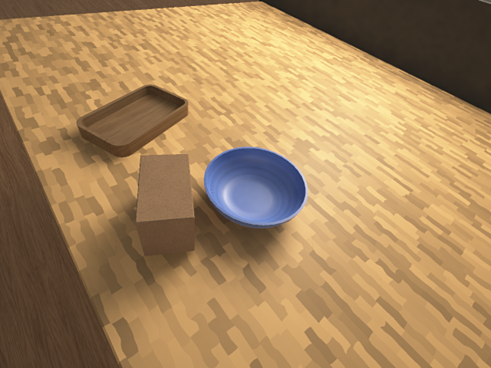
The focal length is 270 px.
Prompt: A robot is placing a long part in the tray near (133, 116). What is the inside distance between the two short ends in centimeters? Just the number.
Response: 14.7

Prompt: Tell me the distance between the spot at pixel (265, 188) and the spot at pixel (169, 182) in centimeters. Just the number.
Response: 14.3

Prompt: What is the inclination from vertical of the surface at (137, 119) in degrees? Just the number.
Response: 90

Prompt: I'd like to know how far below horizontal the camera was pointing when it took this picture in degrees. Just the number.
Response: 47

